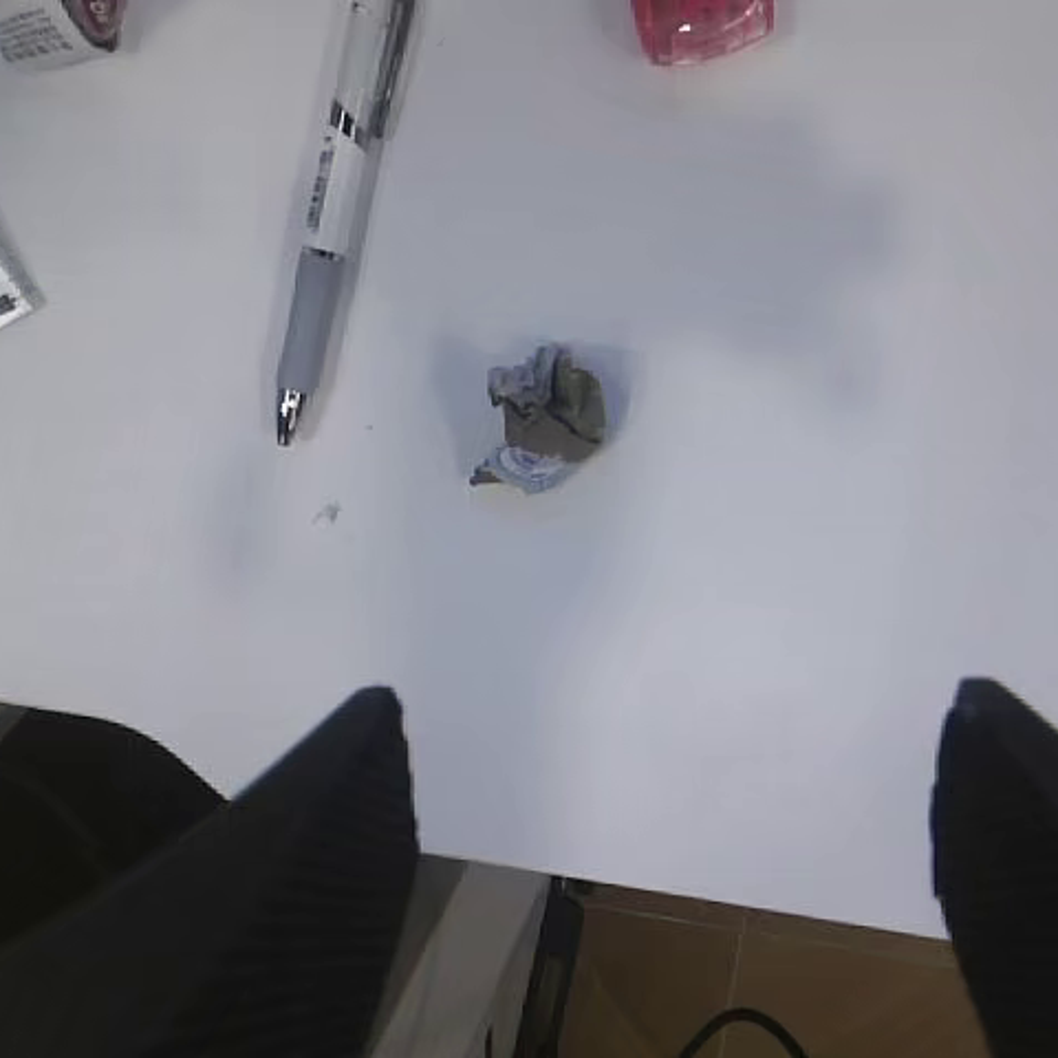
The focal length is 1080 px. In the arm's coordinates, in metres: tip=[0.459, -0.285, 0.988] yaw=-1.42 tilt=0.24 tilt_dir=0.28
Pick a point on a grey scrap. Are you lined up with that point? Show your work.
Grey scrap: at (547, 397)
Where the gripper would land: (676, 449)
Offset right in the image ≈ -0.035 m
Offset up in the image ≈ 0.017 m
Image right, in the arm's axes = (cos(yaw), sin(yaw)) = (cos(-1.42), sin(-1.42)) = (0.150, -0.989)
Image up, in the arm's axes = (-sin(yaw), cos(yaw)) = (0.989, 0.150)
Move = offset right × image right + offset up × image up = -0.035 × (0.150, -0.989) + 0.017 × (0.989, 0.150) = (0.012, 0.037) m
Target = tip + move = (0.459, -0.285) + (0.012, 0.037) = (0.471, -0.248) m
Length of the move = √(0.012² + 0.037²) = 0.039 m
Lined up (within 0.02 m)? 0.039 ≥ 0.02, so no
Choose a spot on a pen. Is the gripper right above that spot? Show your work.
Pen: at (336, 199)
Where the gripper would land: (676, 449)
Offset right in the image ≈ -0.093 m
Offset up in the image ≈ 0.071 m
Image right, in the arm's axes = (cos(yaw), sin(yaw)) = (cos(-1.42), sin(-1.42)) = (0.150, -0.989)
Image up, in the arm's axes = (-sin(yaw), cos(yaw)) = (0.989, 0.150)
Move = offset right × image right + offset up × image up = -0.093 × (0.150, -0.989) + 0.071 × (0.989, 0.150) = (0.056, 0.103) m
Target = tip + move = (0.459, -0.285) + (0.056, 0.103) = (0.515, -0.182) m
Length of the move = √(0.056² + 0.103²) = 0.117 m
Lined up (within 0.02 m)? 0.117 ≥ 0.02, so no
